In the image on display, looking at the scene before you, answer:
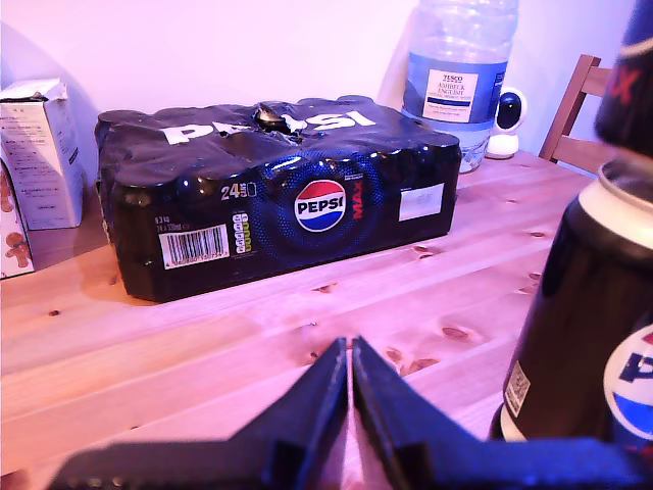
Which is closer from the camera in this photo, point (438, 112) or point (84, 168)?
point (84, 168)

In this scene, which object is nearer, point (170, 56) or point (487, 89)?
point (170, 56)

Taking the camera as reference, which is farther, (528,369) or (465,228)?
(465,228)

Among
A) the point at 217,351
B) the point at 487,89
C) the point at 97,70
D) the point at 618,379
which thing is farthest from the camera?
the point at 487,89

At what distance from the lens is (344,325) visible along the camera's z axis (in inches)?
16.89

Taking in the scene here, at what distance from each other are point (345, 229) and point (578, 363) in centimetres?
35.4

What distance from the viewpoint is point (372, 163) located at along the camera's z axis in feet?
1.610

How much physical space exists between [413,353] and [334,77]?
19.20 inches

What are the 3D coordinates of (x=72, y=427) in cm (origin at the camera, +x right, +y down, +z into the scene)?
(-18.1, 12.2, 32.2)

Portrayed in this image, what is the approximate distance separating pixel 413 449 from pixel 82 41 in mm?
643

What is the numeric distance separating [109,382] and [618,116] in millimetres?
366

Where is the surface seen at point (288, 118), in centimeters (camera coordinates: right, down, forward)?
(-5.7, -16.6, 58.2)

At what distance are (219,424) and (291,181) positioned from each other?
0.758ft

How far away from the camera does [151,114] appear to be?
62.3cm

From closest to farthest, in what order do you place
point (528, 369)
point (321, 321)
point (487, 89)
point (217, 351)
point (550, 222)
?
1. point (528, 369)
2. point (217, 351)
3. point (321, 321)
4. point (550, 222)
5. point (487, 89)

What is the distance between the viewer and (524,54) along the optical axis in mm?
879

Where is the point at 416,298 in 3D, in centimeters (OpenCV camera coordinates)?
(8.5, 4.9, 46.9)

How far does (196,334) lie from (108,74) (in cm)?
37.8

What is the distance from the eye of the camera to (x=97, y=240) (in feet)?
1.753

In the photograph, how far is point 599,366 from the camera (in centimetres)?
15.7

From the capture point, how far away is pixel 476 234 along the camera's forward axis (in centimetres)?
59.2

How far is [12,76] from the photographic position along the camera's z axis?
537 millimetres

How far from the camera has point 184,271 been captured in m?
0.435
